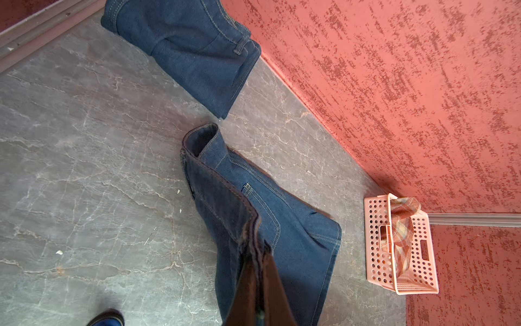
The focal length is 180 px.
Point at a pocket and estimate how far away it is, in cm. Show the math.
Position in the image: (270, 225)
Endpoints: (244, 185), (278, 240)
Size in pixels = sqrt((278 - 244)^2 + (240 - 185)^2) = 65 px
Real size: about 13.7 cm
Distance = focal length * real size / size in pixels = 180 * 13.7 / 65 = 37.9 cm
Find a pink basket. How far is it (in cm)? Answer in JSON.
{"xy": [416, 281], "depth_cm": 67.7}
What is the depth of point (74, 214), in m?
0.23
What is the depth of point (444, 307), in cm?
63.4
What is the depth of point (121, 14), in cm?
25.5
